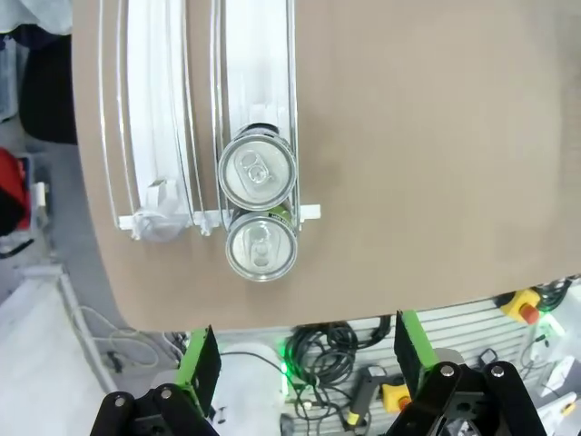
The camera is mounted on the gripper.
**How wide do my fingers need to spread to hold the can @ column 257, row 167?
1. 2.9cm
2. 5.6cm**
2.

